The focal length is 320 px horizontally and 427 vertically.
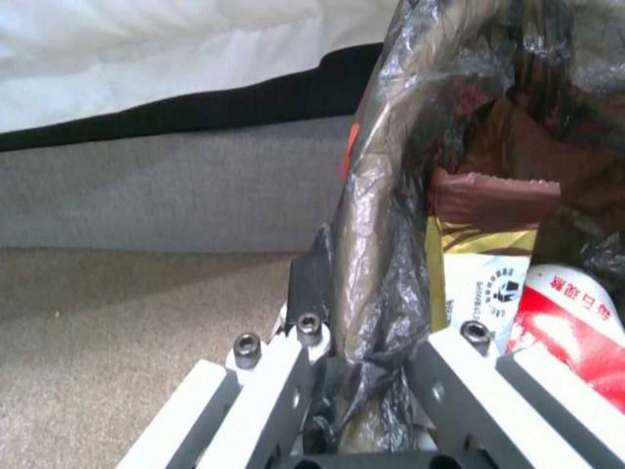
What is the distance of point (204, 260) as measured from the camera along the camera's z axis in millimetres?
518

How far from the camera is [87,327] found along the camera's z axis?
17.06 inches

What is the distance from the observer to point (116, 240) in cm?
48.4

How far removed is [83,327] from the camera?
432mm

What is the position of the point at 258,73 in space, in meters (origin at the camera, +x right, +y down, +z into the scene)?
(-0.052, -0.119, 0.309)

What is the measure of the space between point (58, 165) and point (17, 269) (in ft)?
0.533

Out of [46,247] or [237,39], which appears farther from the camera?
[46,247]

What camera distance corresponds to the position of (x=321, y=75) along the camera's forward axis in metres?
0.383

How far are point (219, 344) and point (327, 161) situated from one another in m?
0.248

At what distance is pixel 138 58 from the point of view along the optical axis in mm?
266

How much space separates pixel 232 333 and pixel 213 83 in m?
0.272

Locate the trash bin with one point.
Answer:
(391, 215)

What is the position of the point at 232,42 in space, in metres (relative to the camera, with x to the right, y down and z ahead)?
(-0.071, -0.130, 0.282)

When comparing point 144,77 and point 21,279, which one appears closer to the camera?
point 144,77

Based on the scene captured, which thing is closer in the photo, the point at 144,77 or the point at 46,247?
the point at 144,77

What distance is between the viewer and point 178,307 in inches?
18.58

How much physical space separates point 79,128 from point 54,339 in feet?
0.735

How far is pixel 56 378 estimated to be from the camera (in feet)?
1.294
